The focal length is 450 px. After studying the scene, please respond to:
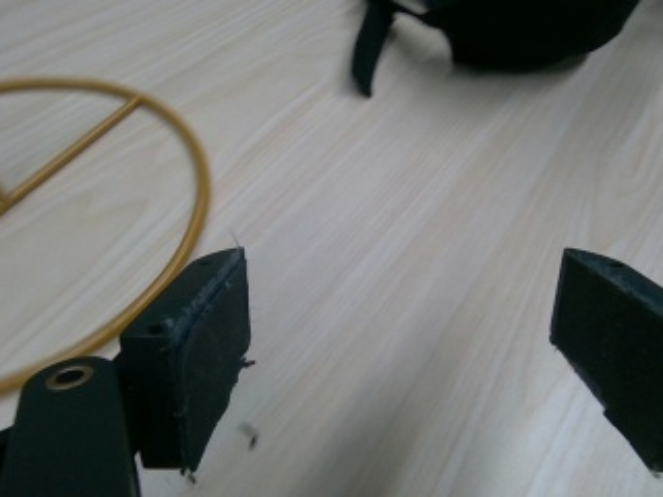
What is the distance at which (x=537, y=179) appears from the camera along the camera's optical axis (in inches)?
8.23

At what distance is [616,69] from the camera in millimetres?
262

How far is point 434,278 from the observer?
17.7 centimetres

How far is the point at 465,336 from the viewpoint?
6.45 inches

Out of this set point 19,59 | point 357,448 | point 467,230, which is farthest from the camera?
point 19,59

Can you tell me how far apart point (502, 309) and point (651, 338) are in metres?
0.103

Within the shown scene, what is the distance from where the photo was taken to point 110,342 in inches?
6.26

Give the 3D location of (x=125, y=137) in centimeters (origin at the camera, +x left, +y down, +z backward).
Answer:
(9.5, -5.1, -21.4)

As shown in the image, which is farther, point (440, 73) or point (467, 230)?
point (440, 73)

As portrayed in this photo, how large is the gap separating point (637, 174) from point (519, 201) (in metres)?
0.070

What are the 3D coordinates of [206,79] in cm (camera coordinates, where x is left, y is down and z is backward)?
(6.5, -8.8, -24.0)

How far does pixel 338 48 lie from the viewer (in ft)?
0.854

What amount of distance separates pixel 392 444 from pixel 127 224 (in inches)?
5.22

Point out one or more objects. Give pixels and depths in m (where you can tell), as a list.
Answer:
- ring (197, 206)
- cap (525, 25): 0.229 m

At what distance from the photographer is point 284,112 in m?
0.228

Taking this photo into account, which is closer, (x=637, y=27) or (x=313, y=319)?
(x=313, y=319)

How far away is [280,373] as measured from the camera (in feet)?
0.508

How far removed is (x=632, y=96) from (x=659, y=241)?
106 mm
